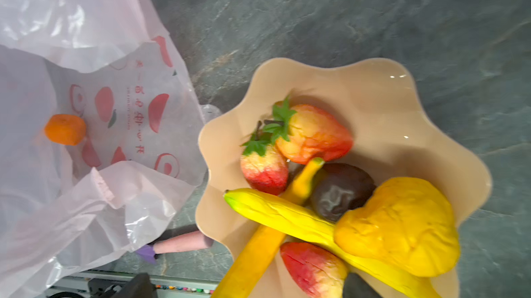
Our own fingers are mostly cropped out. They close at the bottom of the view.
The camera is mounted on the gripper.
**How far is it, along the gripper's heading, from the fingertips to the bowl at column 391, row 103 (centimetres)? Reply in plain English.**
For the fingertips to be even with the bowl at column 391, row 103, the arm must advance 12.4 centimetres.

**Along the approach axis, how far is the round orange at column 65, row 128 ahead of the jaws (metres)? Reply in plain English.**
The remaining forward travel before the fingers are even with the round orange at column 65, row 128 is 0.308 metres.

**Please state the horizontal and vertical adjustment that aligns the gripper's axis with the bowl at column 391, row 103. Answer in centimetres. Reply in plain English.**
The sideways and vertical offset from the gripper's axis to the bowl at column 391, row 103 is 12.3 centimetres right and 4.1 centimetres up.

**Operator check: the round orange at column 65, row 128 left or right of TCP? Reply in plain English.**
With the gripper as reference, the round orange at column 65, row 128 sits to the left.

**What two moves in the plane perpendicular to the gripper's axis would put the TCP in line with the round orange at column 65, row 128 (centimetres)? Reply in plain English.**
In the tool frame, pointing the fingers straight at the round orange at column 65, row 128 calls for a shift of 30.6 centimetres left and 4.5 centimetres down.

